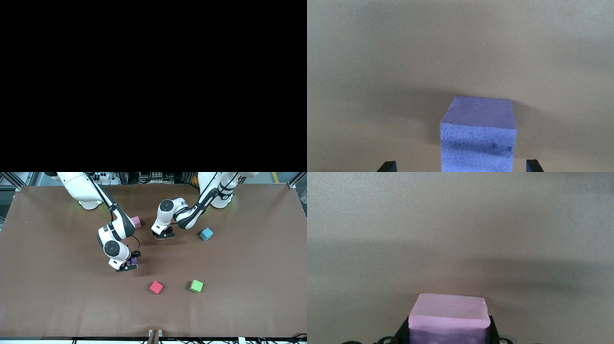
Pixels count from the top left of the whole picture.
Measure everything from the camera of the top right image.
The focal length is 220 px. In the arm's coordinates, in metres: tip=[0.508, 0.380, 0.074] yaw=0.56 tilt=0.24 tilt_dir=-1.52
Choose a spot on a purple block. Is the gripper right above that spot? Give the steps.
Purple block: pixel (478, 141)
Where the gripper would land: (464, 153)
Offset right in the image ≈ 0.011 m
Offset up in the image ≈ 0.011 m
Image right, in the arm's axes = (cos(yaw), sin(yaw)) = (cos(0.56), sin(0.56)) = (0.847, 0.531)
Image up, in the arm's axes = (-sin(yaw), cos(yaw)) = (-0.531, 0.847)
Move = offset right × image right + offset up × image up = 0.011 × (0.847, 0.531) + 0.011 × (-0.531, 0.847) = (0.003, 0.015) m
Target = tip + move = (0.508, 0.380) + (0.003, 0.015) = (0.511, 0.395) m
Length of the move = √(0.003² + 0.015²) = 0.015 m
Lined up (within 0.02 m)? 0.015 < 0.02, so yes
